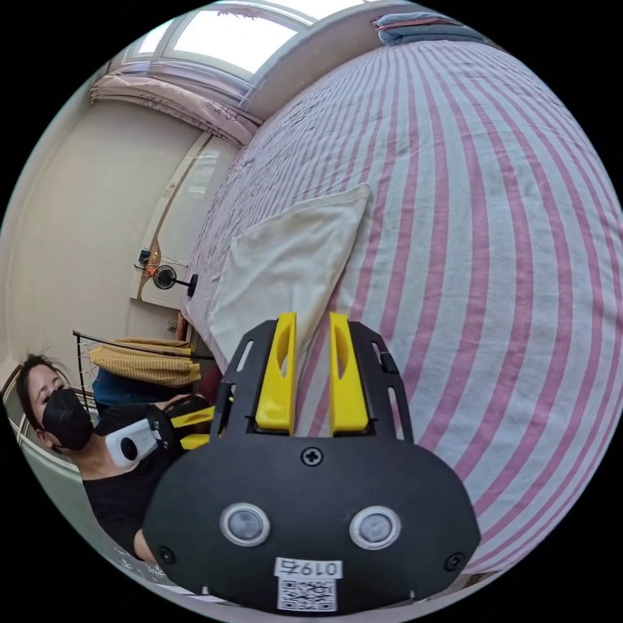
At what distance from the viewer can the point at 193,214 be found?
1552mm

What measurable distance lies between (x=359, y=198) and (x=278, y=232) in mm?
201

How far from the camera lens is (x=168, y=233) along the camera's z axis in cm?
144.3

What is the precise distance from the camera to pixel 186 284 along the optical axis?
133.6cm

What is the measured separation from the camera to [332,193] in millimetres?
286

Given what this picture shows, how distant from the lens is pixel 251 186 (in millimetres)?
775

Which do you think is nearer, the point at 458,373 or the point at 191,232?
the point at 458,373

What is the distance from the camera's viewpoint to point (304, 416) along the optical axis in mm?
228

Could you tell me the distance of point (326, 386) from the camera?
8.49 inches

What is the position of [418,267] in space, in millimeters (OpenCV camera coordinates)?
(106, -48, 162)

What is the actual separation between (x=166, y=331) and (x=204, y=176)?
1856 mm

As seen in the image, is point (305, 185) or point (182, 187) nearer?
point (305, 185)

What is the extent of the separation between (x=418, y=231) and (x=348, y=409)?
0.623ft

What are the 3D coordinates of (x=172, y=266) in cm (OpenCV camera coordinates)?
(-146.9, -51.2, 153.5)

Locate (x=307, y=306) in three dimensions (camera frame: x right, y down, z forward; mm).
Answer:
(-8, -13, 260)

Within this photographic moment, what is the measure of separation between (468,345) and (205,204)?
236.5 cm

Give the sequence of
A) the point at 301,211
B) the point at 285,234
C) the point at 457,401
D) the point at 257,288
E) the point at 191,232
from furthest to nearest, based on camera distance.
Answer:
the point at 191,232
the point at 257,288
the point at 285,234
the point at 301,211
the point at 457,401

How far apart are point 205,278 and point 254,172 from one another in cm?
71.2

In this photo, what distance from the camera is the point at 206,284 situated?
37.79 inches

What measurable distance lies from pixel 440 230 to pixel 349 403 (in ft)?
0.601

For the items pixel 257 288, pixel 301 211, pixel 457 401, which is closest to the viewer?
pixel 457 401

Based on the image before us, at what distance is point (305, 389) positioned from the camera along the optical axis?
237 mm

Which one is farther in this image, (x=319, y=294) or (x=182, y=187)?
(x=182, y=187)
